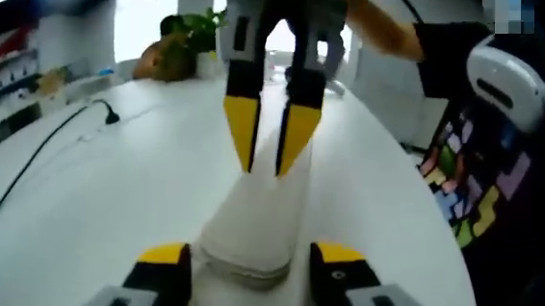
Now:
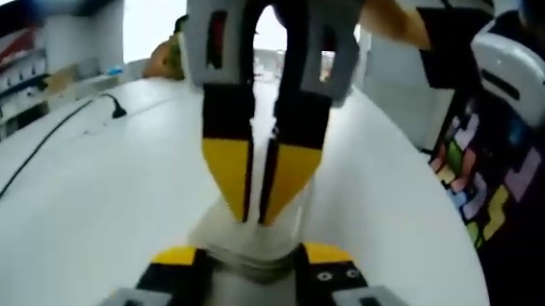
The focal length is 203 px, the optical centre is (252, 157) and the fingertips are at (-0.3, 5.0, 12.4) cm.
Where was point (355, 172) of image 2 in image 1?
[346, 173]
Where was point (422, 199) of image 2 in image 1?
[409, 199]
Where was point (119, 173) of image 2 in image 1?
[117, 183]
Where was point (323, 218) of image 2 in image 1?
[316, 221]
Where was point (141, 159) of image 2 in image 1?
[137, 168]
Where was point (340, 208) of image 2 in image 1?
[332, 210]
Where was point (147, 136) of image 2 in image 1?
[142, 141]
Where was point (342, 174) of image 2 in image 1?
[334, 176]
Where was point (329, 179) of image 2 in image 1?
[322, 181]
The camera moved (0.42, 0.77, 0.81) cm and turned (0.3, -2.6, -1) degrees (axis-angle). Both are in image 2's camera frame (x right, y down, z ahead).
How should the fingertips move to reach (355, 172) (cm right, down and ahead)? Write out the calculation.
Match in image 1: (346, 173)
Lens distortion: small
Corrected for the turn = (346, 173) rotated by (-0.3, 2.6, 1) degrees = (357, 176)
Parallax in y = 176 - 172 = 4 px, too small to triangulate
Depth by eye: about 21.2 cm
Right of the camera: about 11.9 cm
Down from the camera: about 1.8 cm
Offset = (right, down, depth) - fingertips = (11.9, 1.8, 21.2) - (-0.3, 5.0, 12.4) = (12.2, -3.2, 8.8) cm
Would closing now pinch that exact spot? no
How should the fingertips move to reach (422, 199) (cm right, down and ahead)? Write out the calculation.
Match in image 1: (409, 199)
Lens distortion: too large to triangulate
Depth by eye: about 16.4 cm
Right of the camera: about 19.1 cm
Down from the camera: about 4.7 cm
Offset = (right, down, depth) - fingertips = (19.1, 4.7, 16.4) - (-0.3, 5.0, 12.4) = (19.4, -0.3, 4.0) cm
Would closing now pinch that exact spot? no
